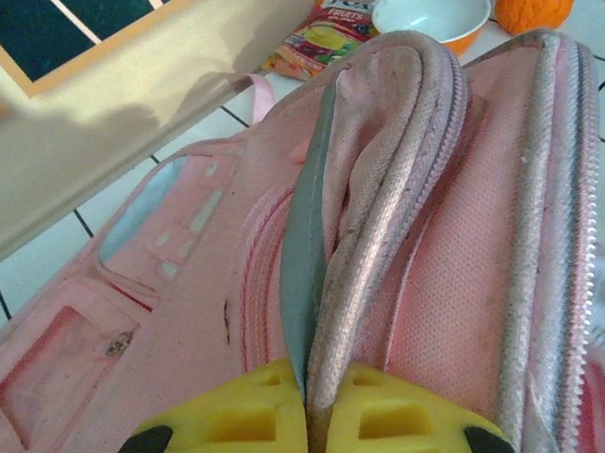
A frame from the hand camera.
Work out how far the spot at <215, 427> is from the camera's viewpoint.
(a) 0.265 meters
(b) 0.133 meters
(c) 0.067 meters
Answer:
(c) 0.067 meters
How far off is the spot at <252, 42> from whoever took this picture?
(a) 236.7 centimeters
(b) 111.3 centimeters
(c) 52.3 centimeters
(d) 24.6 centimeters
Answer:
(c) 52.3 centimeters
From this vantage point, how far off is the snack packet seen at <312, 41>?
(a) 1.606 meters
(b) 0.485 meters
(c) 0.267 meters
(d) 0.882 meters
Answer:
(b) 0.485 meters
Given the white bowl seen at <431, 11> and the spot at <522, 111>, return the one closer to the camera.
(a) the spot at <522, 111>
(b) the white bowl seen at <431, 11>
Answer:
(a) the spot at <522, 111>
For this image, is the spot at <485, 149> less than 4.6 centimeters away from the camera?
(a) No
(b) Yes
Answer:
(a) No
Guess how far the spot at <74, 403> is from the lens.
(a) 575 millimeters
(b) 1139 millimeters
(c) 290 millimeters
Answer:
(c) 290 millimeters
